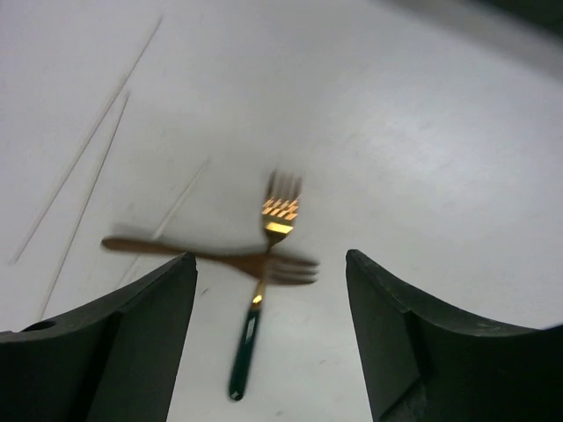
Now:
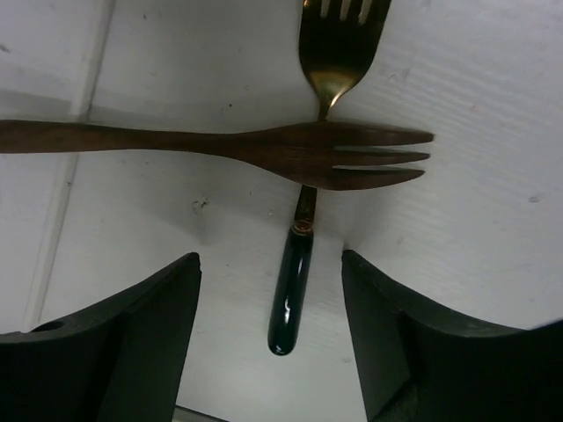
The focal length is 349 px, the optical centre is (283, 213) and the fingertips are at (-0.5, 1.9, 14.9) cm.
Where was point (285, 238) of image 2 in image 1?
[245, 315]
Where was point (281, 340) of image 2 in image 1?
[237, 387]
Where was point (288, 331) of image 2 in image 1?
[242, 380]
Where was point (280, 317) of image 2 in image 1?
[237, 367]
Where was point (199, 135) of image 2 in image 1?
[212, 254]
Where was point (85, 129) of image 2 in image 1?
[158, 246]
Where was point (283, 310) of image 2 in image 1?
[240, 361]
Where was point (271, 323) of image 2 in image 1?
[231, 374]
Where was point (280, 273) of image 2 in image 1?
[240, 336]
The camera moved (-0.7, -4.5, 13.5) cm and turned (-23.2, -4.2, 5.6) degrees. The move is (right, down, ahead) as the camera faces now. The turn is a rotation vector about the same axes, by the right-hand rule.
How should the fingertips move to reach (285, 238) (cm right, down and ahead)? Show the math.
Match in image 1: (245, 315)
Lens distortion: small
Corrected for the turn = (245, 315) rotated by (23.2, 4.2, -5.6) degrees = (275, 173)
Disparity in y = 173 − 238 = -65 px
Pixels from centre = 173 − 213 = -40 px
Depth = (focal length × move down − pixels from centre × move ahead) / disparity = (349 × (-4.5) − (-40) × 13.5) / (-65) = (-1570.5 − (-540)) / (-65) = -1030.5 / (-65) = 15.9 cm
Right of the camera = (x − centre x) × depth / focal length = (285 − 283) × 15.9 / 349 = 0.1 cm
Down from the camera = (y − centre y) × depth / focal length = (238 − 213) × 15.9 / 349 = 1.1 cm
Offset = (right, down, depth) − fingertips = (0.1, 1.1, 15.9) − (-0.5, 1.9, 14.9) = (0.6, -0.8, 1.0) cm
Between the fingers? maybe
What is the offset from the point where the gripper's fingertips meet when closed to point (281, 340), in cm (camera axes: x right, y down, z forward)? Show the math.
Match in image 1: (237, 387)
Lens distortion: small
Corrected for the turn = (237, 387) rotated by (23.2, 4.2, -5.6) degrees = (275, 235)
Disparity in y = 235 − 340 = -105 px
Pixels from centre = 235 − 213 = 22 px
Depth = (focal length × move down − pixels from centre × move ahead) / disparity = (349 × (-4.5) − 22 × 13.5) / (-105) = (-1570.5 − 297) / (-105) = -1867.5 / (-105) = 17.8 cm
Right of the camera = (x − centre x) × depth / focal length = (281 − 283) × 17.8 / 349 = -0.1 cm
Down from the camera = (y − centre y) × depth / focal length = (340 − 213) × 17.8 / 349 = 6.5 cm
Offset = (right, down, depth) − fingertips = (-0.1, 6.5, 17.8) − (-0.5, 1.9, 14.9) = (0.4, 4.6, 2.9) cm
Between the fingers? no
